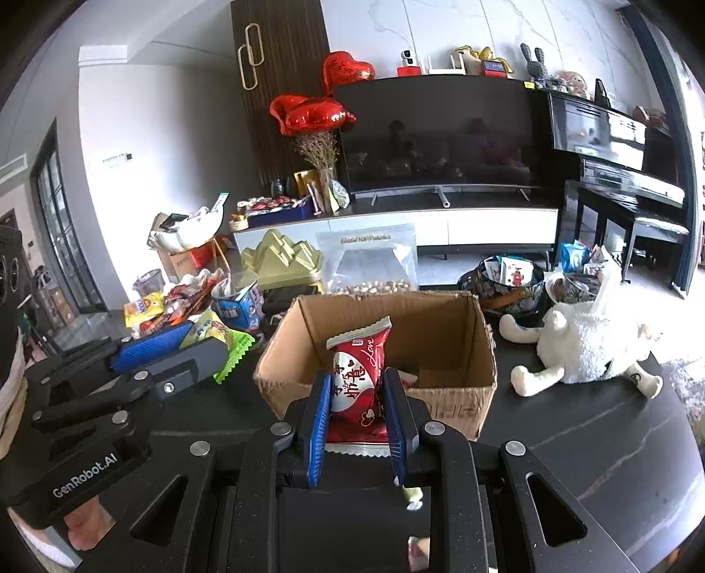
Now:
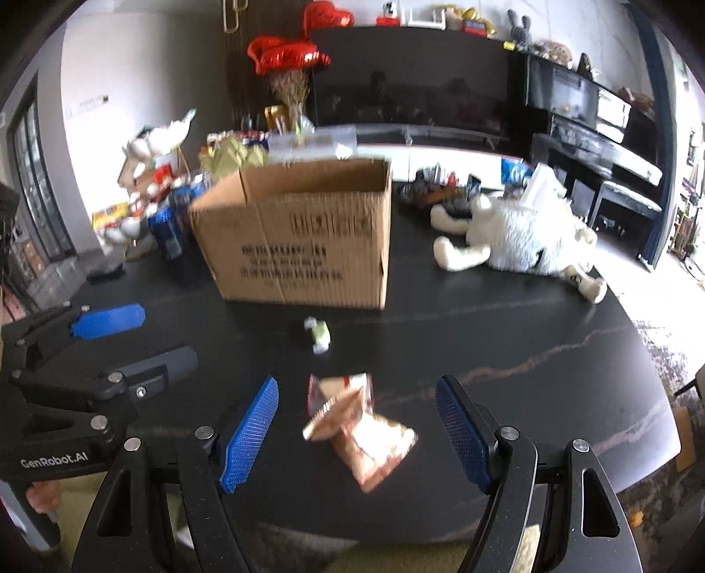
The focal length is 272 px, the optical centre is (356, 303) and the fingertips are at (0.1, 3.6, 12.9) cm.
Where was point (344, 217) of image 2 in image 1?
[450, 407]
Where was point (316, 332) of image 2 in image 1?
[410, 493]
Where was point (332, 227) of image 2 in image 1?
[435, 413]
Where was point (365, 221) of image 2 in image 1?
[472, 408]
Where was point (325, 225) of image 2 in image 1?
[429, 411]
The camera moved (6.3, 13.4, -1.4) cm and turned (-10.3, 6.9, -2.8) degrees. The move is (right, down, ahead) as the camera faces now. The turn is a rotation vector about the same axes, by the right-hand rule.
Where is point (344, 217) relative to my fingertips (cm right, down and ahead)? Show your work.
In image 1: (450, 407)
Lens distortion: too large to triangulate
Estimated depth ≈ 25.0 cm
Right of the camera ≈ -1.2 cm
Down from the camera ≈ -8.2 cm
Offset = (right, down, depth) - fingertips = (-1.2, -8.2, 25.0) - (0.1, 3.6, 12.9) = (-1.3, -11.8, 12.1) cm
Between the fingers? no
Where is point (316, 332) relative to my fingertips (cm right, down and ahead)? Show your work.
In image 1: (410, 493)
Lens distortion: too large to triangulate
Estimated depth ≈ 30.3 cm
Right of the camera = (x - centre x) * depth / focal length = (316 - 356) * 30.3 / 272 = -4.5 cm
Down from the camera = (y - centre y) * depth / focal length = (332 - 303) * 30.3 / 272 = 3.2 cm
Offset = (right, down, depth) - fingertips = (-4.5, 3.2, 30.3) - (0.1, 3.6, 12.9) = (-4.6, -0.4, 17.4) cm
Between the fingers? no
